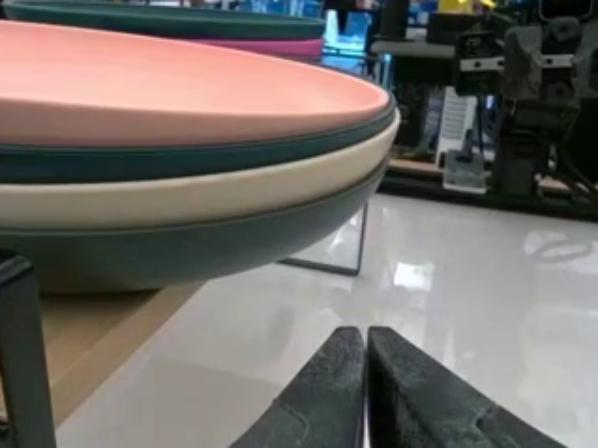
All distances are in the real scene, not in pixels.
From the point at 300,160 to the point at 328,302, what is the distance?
0.348 m

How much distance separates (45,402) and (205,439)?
0.744 ft

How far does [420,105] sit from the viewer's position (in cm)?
108.5

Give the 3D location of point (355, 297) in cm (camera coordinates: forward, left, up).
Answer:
(49.6, -4.6, -6.0)

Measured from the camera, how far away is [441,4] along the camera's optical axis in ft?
3.951

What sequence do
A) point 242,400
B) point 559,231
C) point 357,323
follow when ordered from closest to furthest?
point 242,400
point 357,323
point 559,231

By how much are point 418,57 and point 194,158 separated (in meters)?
0.982

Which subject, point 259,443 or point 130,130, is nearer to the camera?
point 259,443

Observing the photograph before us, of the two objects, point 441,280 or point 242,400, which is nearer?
point 242,400

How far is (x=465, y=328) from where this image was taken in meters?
0.456

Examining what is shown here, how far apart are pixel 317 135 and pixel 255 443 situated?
0.094 meters

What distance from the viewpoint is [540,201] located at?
0.710 m

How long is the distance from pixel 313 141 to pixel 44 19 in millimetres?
239

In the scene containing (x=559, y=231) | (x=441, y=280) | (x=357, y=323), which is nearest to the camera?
(x=357, y=323)

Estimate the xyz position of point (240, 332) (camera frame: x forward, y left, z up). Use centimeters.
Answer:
(43.4, 4.2, -7.8)

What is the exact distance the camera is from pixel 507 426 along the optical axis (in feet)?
0.220

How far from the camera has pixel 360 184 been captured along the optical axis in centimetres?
16.8

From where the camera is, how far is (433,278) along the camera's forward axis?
21.03 inches

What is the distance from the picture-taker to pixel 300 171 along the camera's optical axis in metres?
0.144

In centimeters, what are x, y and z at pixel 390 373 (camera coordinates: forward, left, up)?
(8.3, -1.3, -2.1)

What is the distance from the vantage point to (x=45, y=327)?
14.2cm

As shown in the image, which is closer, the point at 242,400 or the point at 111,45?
the point at 111,45

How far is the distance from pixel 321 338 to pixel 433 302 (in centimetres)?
11.2
